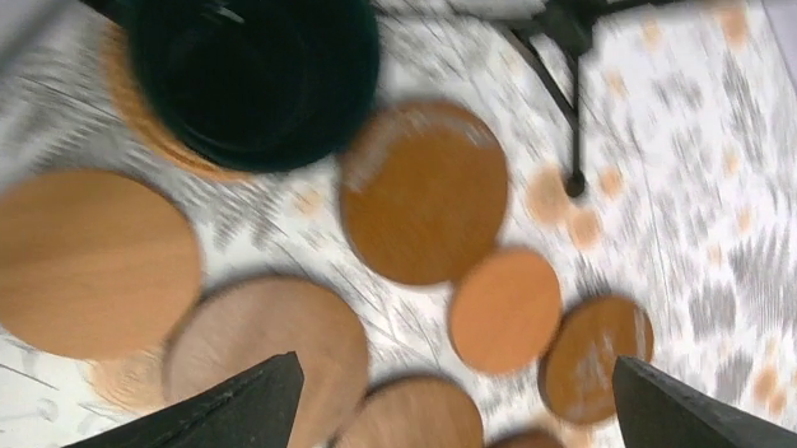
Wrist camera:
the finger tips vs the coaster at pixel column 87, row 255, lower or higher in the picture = Lower.
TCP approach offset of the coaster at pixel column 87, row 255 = 0.093 m.
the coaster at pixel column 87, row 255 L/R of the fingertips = Left.
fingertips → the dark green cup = 0.204 m.
